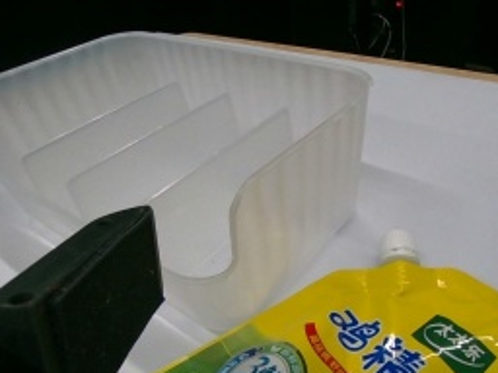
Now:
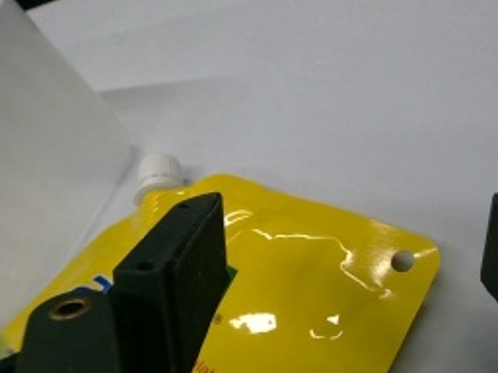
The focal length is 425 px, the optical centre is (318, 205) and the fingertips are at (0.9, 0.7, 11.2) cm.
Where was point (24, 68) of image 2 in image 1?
[353, 133]
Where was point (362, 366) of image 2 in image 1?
out of view
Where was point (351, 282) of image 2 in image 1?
out of view
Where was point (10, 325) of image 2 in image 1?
[264, 320]
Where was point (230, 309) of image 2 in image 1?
out of view
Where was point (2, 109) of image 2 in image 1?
[333, 157]
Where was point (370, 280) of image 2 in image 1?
out of view
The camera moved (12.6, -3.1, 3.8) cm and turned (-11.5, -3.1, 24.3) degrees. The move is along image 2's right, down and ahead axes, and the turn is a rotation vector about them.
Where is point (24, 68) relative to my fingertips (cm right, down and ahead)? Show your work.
Match in image 1: (353, 133)
Lens distortion: small
Without the rotation = (353, 133) rotated by (11.5, 3.1, -24.3) degrees = (325, 29)
Disparity in x = 325 - 24 = 301 px
Pixels from centre = 325 - 318 = 7 px
Depth = (focal length · move right - pixels from centre · move ahead) / disparity = (425 · 12.6 - 7 · 3.8) / 301 = (5355 - 26.6) / 301 = 5328.4 / 301 = 17.7 cm
Right of the camera ≈ -12.4 cm
Down from the camera ≈ -5.8 cm
Offset = (right, down, depth) - fingertips = (-12.4, -5.8, 17.7) - (0.9, 0.7, 11.2) = (-13.3, -6.5, 6.5) cm
Is that point where the fingertips would close? no
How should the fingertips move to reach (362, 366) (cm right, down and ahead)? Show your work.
Match in image 1: out of view, so can't triangulate
Depth by eye ≈ 11.9 cm
Right of the camera = (x - centre x) · depth / focal length = (362 - 318) · 11.9 / 425 = 1.2 cm
Down from the camera = (y - centre y) · depth / focal length = (366 - 205) · 11.9 / 425 = 4.5 cm
Offset = (right, down, depth) - fingertips = (1.2, 4.5, 11.9) - (0.9, 0.7, 11.2) = (0.3, 3.8, 0.7) cm
Is that point where the fingertips would close? no
